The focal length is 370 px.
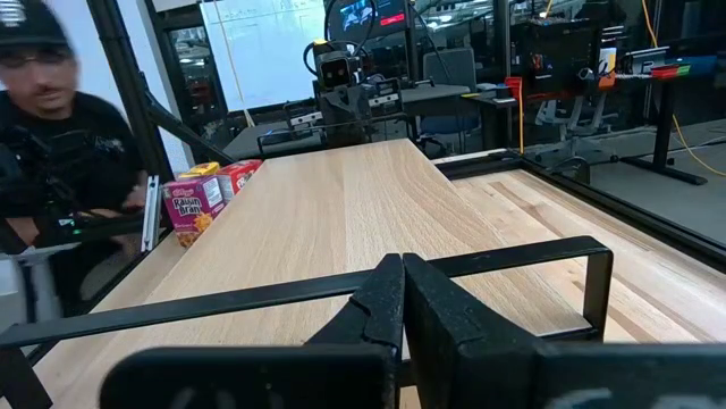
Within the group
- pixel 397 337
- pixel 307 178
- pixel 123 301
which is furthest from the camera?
pixel 123 301

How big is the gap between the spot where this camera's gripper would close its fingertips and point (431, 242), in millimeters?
108

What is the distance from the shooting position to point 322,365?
3.4 cm

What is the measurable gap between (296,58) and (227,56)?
58.2 cm

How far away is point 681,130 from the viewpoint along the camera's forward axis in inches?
140.06

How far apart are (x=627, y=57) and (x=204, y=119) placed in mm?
3455

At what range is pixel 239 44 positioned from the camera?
3.083m

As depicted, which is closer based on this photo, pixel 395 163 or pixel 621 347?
pixel 621 347

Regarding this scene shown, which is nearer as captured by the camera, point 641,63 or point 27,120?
point 27,120

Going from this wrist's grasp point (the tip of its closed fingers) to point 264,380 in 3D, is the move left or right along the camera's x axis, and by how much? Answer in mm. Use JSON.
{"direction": "left", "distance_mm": 21}

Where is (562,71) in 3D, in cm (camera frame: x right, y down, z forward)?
(117.8, -81.9, 223.3)

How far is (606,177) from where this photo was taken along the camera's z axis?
3.062 m

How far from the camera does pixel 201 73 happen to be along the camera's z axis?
10.682ft

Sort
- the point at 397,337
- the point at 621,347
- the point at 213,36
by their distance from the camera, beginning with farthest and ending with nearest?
1. the point at 213,36
2. the point at 397,337
3. the point at 621,347

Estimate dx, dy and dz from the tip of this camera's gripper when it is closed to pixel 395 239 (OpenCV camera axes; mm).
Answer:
(5, 2, 114)

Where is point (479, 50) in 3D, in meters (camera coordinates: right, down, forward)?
(1.104, -1.555, 3.690)

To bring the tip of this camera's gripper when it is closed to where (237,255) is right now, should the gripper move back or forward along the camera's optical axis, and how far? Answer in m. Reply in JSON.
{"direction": "forward", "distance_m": 0.122}

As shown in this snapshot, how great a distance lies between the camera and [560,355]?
3.4 cm

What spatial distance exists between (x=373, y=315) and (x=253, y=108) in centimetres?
347.1

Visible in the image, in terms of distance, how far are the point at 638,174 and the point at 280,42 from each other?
3.205 m

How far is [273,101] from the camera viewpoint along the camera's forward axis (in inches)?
128.24

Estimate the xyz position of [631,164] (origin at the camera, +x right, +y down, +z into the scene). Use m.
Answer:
(2.377, -0.370, 3.307)

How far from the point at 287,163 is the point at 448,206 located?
26.1 centimetres

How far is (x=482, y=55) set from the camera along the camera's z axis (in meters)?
3.705

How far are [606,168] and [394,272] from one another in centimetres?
383.1

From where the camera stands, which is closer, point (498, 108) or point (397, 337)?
point (397, 337)

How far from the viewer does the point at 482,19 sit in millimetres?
3598
